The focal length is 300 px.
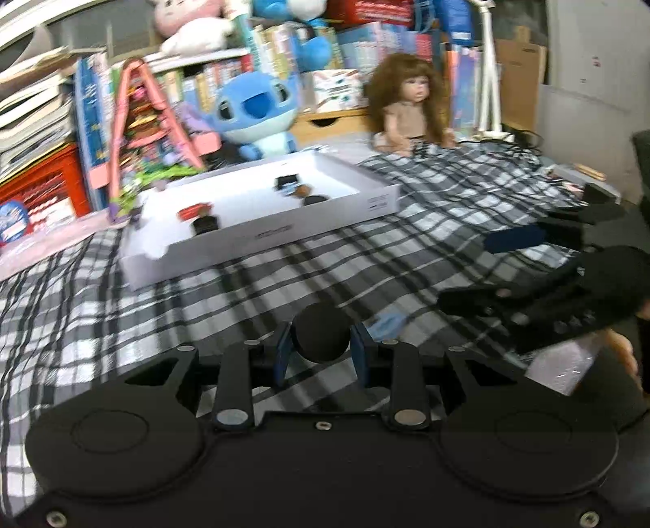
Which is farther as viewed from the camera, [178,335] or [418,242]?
[418,242]

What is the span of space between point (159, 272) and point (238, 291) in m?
0.078

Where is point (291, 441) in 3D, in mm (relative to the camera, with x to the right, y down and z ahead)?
(-6, 37, 52)

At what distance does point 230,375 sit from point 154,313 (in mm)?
172

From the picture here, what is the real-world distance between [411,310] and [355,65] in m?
0.612

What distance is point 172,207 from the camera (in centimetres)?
38.6

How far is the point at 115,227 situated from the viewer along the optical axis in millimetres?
358

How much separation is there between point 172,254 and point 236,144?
11.82 inches

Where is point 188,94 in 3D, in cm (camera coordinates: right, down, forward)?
(-26.4, -31.6, 49.1)

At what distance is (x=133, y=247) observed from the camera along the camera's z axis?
0.274m

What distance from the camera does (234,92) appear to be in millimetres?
408

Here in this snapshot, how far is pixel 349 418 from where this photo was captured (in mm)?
61

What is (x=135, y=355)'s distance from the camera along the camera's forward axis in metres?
0.174

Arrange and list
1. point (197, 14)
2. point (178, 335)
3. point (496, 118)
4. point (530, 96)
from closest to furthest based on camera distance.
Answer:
point (178, 335) < point (197, 14) < point (530, 96) < point (496, 118)

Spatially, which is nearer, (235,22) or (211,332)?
(211,332)

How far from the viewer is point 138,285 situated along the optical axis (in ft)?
0.765

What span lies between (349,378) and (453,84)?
79.8 cm

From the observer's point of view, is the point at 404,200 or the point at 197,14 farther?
the point at 197,14

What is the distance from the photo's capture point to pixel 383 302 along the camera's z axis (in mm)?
215

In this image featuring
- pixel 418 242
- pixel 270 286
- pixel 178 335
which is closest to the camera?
pixel 178 335

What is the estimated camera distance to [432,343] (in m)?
0.180

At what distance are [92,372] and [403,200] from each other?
1.184 ft

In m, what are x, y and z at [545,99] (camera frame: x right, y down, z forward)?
(0.587, -0.411, 0.557)
